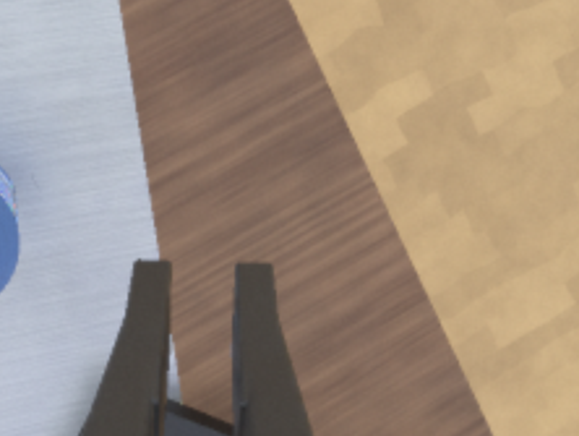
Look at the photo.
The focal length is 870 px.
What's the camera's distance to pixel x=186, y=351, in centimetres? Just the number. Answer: 50.4
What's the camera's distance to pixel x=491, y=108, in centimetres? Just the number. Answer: 123.9
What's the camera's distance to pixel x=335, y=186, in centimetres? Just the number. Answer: 51.5
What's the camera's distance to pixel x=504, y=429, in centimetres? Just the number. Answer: 134.0
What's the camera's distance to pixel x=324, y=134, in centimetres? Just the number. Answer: 50.7
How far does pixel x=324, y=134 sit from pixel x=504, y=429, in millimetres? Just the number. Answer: 954
